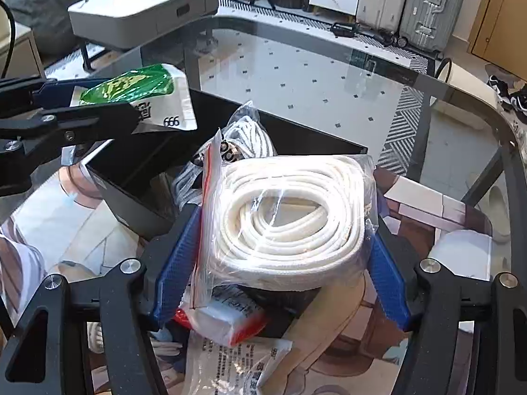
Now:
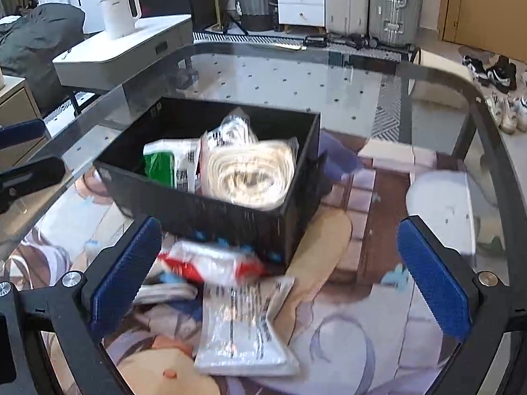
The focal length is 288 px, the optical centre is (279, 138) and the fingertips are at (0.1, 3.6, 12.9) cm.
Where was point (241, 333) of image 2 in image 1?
out of view
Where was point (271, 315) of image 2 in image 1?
[261, 383]
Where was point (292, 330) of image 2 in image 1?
out of view
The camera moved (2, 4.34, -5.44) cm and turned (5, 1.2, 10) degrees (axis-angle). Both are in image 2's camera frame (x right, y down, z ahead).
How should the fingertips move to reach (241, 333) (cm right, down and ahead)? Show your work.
Match in image 1: out of view, so can't triangulate
Depth by eye ~ 16.4 cm
Right of the camera ~ -2.6 cm
Down from the camera ~ 13.5 cm
From the fingertips = (right, down, depth) - fingertips = (-2.6, 13.5, 16.4) - (0.1, 3.6, 12.9) = (-2.7, 9.9, 3.5) cm
Between the fingers? no
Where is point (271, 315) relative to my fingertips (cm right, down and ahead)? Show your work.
Match in image 1: (261, 383)
Lens distortion: too large to triangulate
Depth by eye ~ 17.5 cm
Right of the camera ~ -0.6 cm
Down from the camera ~ 12.5 cm
From the fingertips = (right, down, depth) - fingertips = (-0.6, 12.5, 17.5) - (0.1, 3.6, 12.9) = (-0.7, 8.9, 4.6) cm
Between the fingers? no
